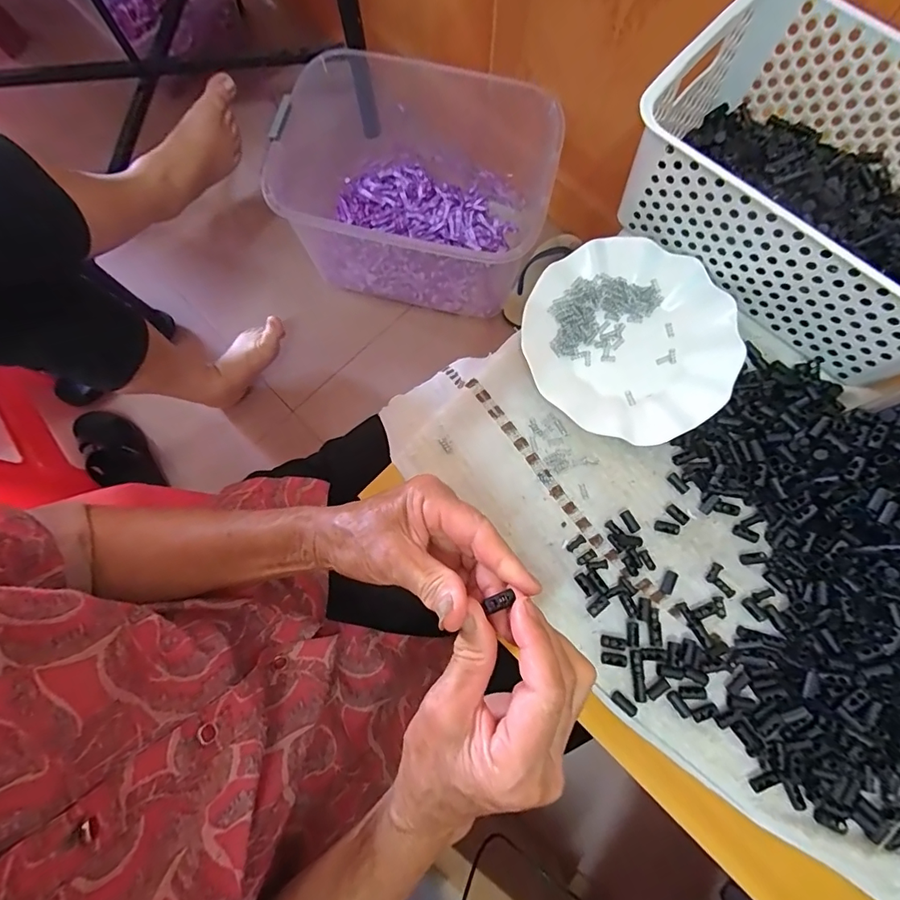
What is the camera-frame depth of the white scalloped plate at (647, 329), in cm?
41.8
